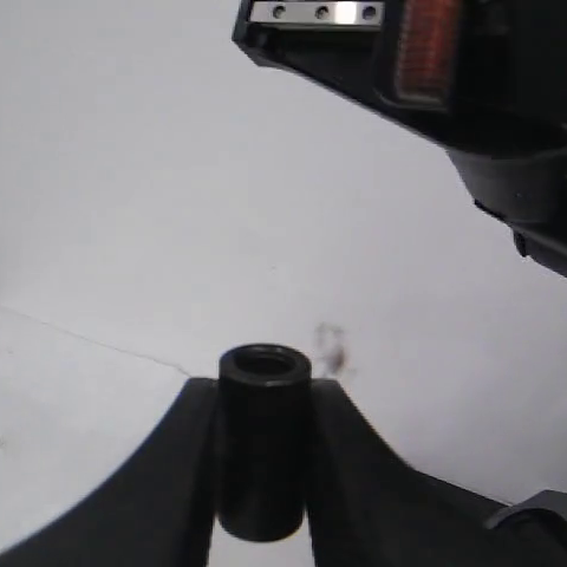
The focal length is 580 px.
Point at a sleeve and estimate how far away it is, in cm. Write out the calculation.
Pixel: (264, 461)
Opposite edges: (265, 344), (265, 541)
Size in pixels = 541 - 344 = 197 px
Physical size: about 3.6 cm
Depth = focal length * physical size / size in pixels = 580 * 3.6 / 197 = 10.6 cm
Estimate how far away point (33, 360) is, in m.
0.72
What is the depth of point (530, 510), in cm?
42.4
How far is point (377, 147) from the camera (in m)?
0.58
